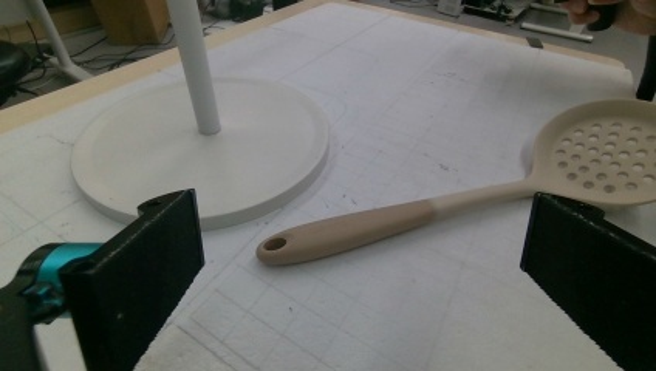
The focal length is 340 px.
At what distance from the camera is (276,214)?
0.790 feet

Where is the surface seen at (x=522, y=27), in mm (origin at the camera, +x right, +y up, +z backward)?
(1558, 1276, -2676)

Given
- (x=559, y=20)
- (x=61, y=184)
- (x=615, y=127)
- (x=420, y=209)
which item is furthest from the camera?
(x=559, y=20)

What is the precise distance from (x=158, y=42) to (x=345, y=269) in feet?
7.590

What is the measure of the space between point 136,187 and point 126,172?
22 millimetres

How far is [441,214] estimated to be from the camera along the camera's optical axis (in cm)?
23.8

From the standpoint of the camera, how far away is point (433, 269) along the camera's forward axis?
0.213 metres

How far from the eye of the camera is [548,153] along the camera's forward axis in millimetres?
289

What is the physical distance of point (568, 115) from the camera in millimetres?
292

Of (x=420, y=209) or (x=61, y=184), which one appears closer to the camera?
(x=420, y=209)

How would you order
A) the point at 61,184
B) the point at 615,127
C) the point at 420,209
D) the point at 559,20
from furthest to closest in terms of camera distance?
1. the point at 559,20
2. the point at 615,127
3. the point at 61,184
4. the point at 420,209

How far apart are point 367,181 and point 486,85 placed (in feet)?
0.820

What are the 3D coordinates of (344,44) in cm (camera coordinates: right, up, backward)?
(2.3, 20.8, -49.3)

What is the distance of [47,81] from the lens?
1.642 metres

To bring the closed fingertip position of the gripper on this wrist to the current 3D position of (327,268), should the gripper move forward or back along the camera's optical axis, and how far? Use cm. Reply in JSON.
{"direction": "forward", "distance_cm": 9.6}

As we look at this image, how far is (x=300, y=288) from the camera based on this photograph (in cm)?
19.9

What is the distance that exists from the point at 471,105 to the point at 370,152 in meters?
0.155

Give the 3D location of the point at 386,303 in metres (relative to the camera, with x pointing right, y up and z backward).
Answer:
(0.033, -0.069, -0.194)

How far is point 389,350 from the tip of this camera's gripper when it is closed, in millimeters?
102

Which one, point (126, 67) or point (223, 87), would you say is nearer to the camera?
point (223, 87)

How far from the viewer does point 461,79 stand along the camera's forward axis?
424 mm

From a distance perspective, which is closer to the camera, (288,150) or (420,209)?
(420,209)

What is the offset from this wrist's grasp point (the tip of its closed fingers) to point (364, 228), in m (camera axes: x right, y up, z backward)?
(0.014, -0.020, -0.104)

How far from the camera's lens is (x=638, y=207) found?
26.6 centimetres

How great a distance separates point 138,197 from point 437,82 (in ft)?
1.143

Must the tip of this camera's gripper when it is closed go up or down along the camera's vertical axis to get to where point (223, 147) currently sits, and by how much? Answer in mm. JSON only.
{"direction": "up", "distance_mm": 39}

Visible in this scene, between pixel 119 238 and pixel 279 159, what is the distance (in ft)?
0.677
